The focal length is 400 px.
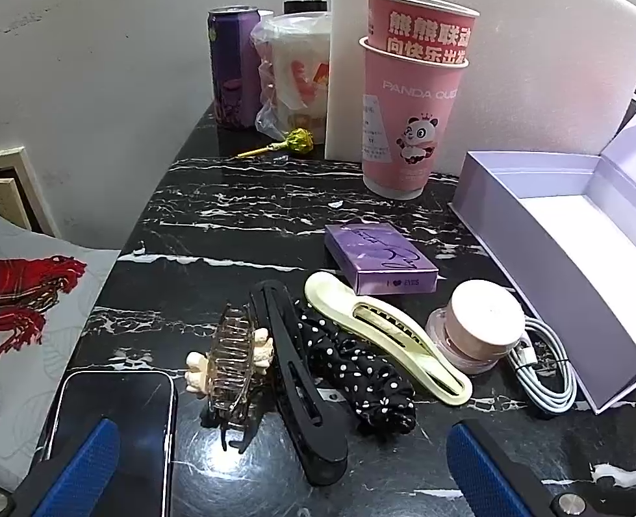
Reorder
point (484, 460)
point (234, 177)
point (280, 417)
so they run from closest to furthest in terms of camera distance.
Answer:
point (484, 460) < point (280, 417) < point (234, 177)

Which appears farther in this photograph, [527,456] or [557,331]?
[557,331]

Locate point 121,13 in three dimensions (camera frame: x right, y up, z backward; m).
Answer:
(-0.292, 0.398, -0.487)

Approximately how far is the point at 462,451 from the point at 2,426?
61.7 cm

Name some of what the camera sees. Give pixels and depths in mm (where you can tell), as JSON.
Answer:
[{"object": "polka-dot scrunchie", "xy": [362, 374], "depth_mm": 201}, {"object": "white cable", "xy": [544, 367]}, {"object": "white foam board", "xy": [508, 59], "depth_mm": 314}, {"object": "purple can", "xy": [232, 65], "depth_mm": 390}, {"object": "phone", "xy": [112, 488]}, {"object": "cream hair clip", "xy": [388, 335], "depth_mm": 212}]

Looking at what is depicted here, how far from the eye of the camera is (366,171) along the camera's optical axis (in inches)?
14.01

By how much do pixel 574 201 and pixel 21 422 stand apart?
2.583 ft

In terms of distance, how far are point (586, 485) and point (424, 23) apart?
31.5 centimetres

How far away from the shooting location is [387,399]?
0.183 metres

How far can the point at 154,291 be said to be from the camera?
10.17 inches

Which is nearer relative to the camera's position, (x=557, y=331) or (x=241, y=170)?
(x=557, y=331)

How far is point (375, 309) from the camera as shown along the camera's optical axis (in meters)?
0.213

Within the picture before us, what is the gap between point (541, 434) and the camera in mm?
197

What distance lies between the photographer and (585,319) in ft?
0.716

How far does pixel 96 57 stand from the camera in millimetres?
532

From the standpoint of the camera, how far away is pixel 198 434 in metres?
0.188

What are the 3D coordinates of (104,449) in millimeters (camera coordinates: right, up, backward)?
(-58, -51, -88)

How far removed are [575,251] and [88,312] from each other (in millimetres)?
689
